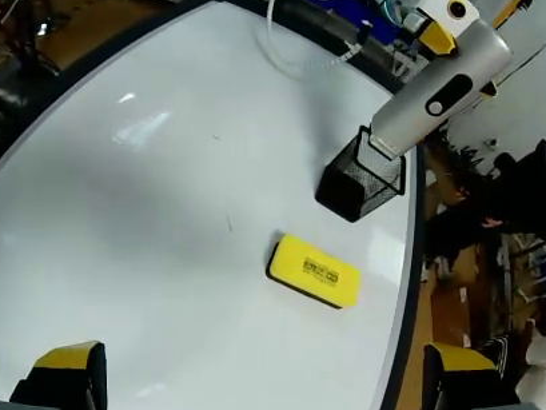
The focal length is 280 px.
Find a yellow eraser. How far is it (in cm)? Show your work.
Position in the image: (303, 267)
Edge pixels: (306, 294), (325, 254)
Size in the image = sqrt((325 - 306)**2 + (294 - 254)**2) = 44 px
Real size ~ 5.0 cm
Depth = focal length * real size / size in the image = 280 * 5.0 / 44 = 31.8 cm
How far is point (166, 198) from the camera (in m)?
0.305
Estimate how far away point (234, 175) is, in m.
0.348
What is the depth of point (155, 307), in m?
0.257
